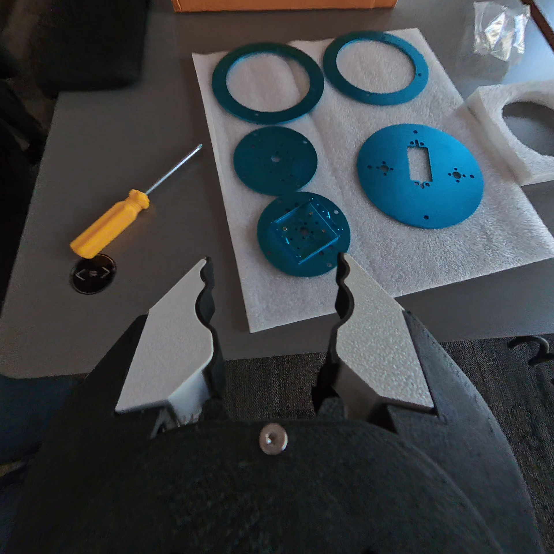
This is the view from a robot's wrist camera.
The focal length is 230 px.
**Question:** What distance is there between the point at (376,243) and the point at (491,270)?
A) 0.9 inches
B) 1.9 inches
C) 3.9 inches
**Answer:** C

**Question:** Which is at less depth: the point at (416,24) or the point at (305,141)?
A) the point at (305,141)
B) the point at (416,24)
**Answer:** A

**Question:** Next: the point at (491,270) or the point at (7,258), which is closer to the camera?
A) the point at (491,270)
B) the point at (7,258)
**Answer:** A

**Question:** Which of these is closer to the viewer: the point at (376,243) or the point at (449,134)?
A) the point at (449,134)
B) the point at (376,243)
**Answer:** B

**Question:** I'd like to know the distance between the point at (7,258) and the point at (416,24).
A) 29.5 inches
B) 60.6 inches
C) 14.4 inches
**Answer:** A

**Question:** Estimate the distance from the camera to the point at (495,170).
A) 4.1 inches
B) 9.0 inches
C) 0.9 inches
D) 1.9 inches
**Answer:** B

